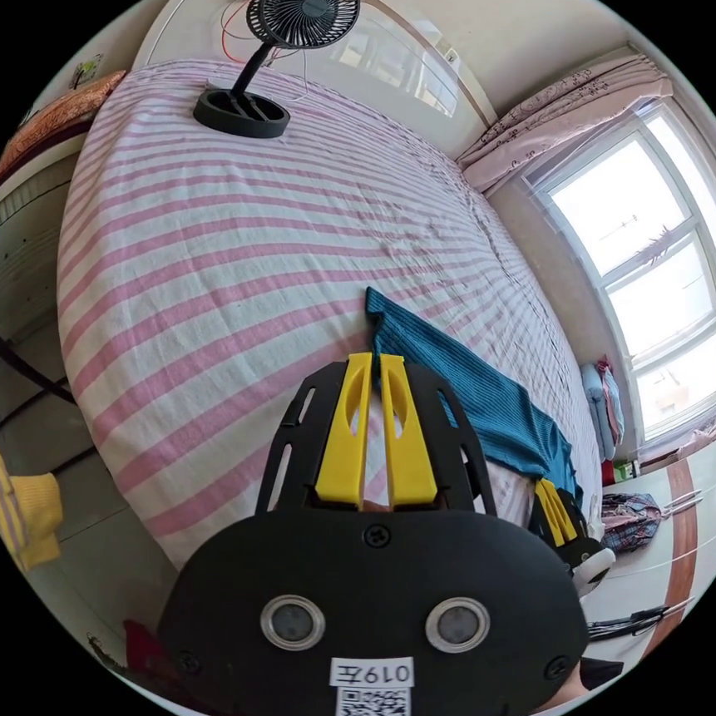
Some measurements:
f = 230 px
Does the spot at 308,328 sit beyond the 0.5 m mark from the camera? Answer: No.
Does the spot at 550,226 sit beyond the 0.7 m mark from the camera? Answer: Yes.
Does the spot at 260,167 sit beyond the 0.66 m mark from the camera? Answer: No.
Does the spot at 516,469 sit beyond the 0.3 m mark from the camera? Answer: Yes.
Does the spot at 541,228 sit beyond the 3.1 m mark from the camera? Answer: No.
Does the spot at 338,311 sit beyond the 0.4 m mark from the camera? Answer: No.
